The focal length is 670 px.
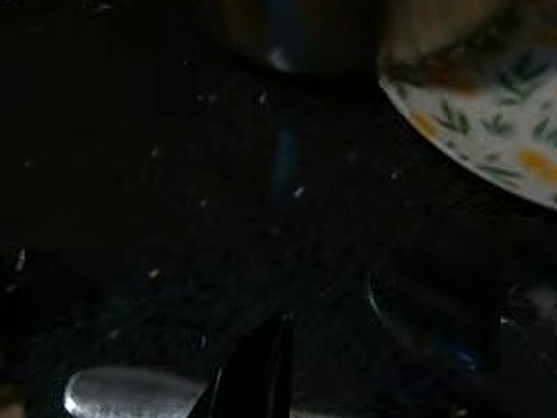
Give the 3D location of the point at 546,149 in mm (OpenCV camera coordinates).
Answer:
(91, -21, 223)

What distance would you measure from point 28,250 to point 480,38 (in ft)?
0.603

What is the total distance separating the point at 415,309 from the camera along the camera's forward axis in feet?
0.605

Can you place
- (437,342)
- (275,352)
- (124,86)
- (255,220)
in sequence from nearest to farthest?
(275,352), (437,342), (255,220), (124,86)

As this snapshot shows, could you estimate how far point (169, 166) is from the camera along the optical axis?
23.8cm

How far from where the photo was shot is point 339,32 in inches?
9.02

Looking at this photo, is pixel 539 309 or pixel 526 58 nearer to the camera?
pixel 539 309

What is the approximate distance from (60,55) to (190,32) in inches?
2.12

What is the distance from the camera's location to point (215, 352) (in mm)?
189

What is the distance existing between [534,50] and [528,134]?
0.049 m

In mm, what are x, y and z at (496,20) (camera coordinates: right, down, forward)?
(82, -71, 249)

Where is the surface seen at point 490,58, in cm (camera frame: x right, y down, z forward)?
(8.2, -5.9, 25.7)

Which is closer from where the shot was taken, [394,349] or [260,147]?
[394,349]

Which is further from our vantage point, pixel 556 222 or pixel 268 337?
pixel 556 222

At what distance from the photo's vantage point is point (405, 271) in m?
0.198

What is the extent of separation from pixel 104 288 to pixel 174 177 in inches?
1.85

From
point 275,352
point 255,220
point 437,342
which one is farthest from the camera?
point 255,220

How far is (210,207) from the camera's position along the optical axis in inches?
8.81

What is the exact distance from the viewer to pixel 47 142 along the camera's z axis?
252mm

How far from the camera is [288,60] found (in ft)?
0.800

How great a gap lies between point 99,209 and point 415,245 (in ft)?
0.343

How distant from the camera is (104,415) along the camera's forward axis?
18.0 centimetres

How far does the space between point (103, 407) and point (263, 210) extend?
0.255 feet
